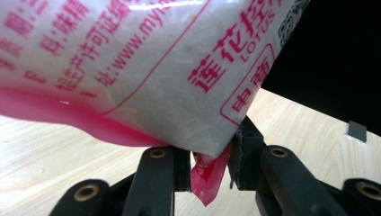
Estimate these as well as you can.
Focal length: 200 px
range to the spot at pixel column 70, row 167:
15.7 cm.
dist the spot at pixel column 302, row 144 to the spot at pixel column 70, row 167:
23.7 cm.
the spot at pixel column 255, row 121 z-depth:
25.1 cm.
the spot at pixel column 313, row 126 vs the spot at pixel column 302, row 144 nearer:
The spot at pixel column 302, row 144.
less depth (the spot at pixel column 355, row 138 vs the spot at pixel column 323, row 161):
The spot at pixel column 323, row 161.
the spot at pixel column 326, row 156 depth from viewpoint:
21.4 cm.
